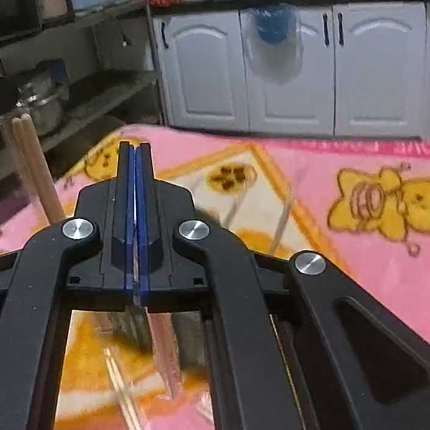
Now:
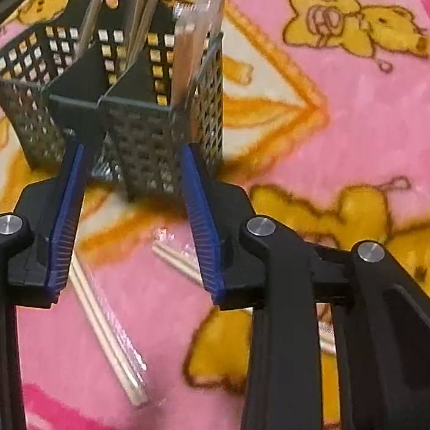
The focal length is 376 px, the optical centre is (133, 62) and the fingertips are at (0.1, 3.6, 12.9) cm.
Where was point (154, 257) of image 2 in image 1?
[196, 414]
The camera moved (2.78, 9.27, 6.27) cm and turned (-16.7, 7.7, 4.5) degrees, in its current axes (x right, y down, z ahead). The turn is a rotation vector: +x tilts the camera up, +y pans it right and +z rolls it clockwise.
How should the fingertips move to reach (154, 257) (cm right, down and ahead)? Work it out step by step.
Same point in image 1: (196, 414)
Lens distortion: too large to triangulate
Depth by eye: about 24.6 cm
Right of the camera: about 1.5 cm
Down from the camera: about 14.2 cm
Offset = (right, down, depth) - fingertips = (1.5, 14.2, 24.6) - (0.1, 3.6, 12.9) = (1.4, 10.6, 11.7) cm
Is that point where the fingertips would close? no
